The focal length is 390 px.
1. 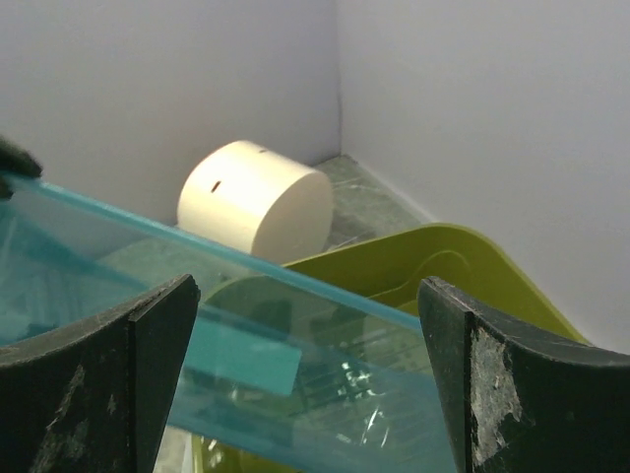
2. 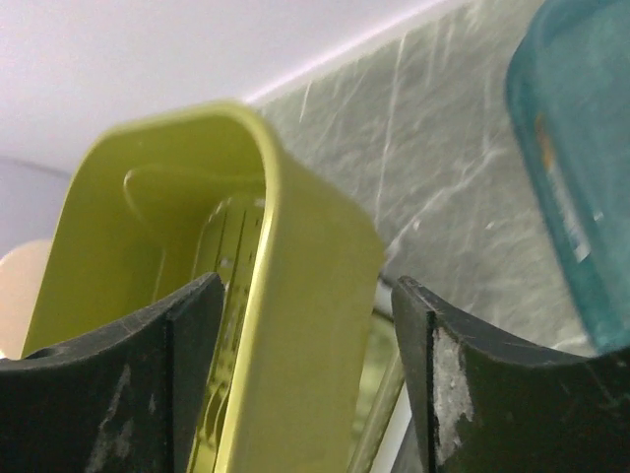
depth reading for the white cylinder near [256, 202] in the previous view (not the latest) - 0.580 meters
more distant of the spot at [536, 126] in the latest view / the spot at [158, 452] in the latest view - the spot at [536, 126] in the latest view
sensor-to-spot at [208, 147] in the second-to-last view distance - 0.867 meters
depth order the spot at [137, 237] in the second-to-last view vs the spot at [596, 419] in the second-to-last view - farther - the spot at [137, 237] in the second-to-last view
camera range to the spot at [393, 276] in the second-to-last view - 0.522 meters
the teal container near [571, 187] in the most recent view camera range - 0.348 meters
